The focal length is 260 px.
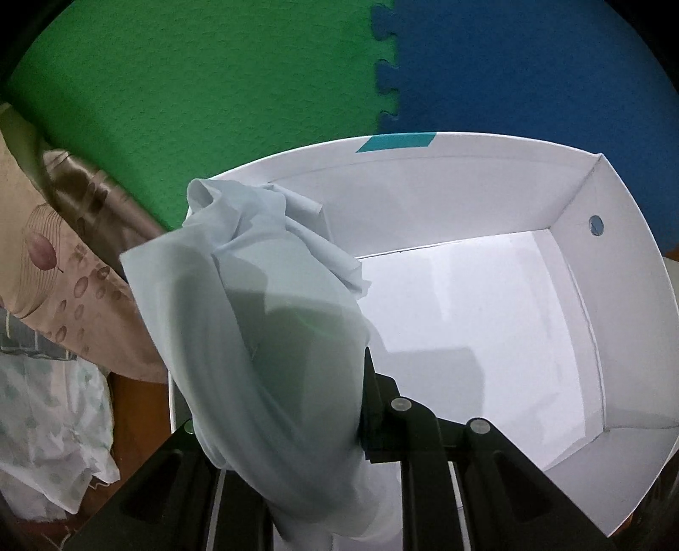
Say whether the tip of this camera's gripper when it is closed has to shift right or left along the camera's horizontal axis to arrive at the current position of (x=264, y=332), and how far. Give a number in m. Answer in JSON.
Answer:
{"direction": "left", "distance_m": 0.022}

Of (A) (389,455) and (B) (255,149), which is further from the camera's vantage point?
(B) (255,149)

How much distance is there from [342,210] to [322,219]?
0.01m

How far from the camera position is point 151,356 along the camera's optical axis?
47.1 centimetres

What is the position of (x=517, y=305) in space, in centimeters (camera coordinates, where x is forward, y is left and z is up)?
(18.3, -15.2, -1.5)

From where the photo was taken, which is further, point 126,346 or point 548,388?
point 126,346

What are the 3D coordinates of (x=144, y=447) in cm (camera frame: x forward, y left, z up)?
(59.0, 67.4, -55.6)

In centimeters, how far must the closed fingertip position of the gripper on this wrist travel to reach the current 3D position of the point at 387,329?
7.5

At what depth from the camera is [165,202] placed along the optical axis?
0.40 m

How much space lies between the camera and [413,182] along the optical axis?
0.14 meters

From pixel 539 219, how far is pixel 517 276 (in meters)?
0.06

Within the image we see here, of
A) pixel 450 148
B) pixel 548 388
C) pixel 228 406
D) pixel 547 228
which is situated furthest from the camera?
pixel 547 228

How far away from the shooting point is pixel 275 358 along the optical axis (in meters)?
0.07

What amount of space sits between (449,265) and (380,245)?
0.06m

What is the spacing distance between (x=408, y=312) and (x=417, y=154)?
118mm

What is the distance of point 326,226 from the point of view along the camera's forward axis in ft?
0.55

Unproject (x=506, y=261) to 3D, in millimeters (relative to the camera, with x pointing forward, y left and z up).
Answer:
(196, -150, 23)

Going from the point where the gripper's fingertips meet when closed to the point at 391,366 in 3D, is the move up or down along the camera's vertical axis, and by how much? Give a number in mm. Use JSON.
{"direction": "down", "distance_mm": 24}

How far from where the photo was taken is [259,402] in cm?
6.2

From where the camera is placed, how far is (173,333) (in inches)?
1.95

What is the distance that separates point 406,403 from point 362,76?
0.31 metres

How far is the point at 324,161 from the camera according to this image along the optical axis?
0.402ft

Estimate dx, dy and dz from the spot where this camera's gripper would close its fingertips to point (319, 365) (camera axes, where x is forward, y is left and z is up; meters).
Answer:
(-0.053, 0.005, 0.011)

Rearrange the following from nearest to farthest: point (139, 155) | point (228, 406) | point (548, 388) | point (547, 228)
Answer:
point (228, 406) < point (548, 388) < point (547, 228) < point (139, 155)

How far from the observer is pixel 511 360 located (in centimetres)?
16.9

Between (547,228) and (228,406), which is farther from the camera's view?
(547,228)

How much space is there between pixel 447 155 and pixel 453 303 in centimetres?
11.5
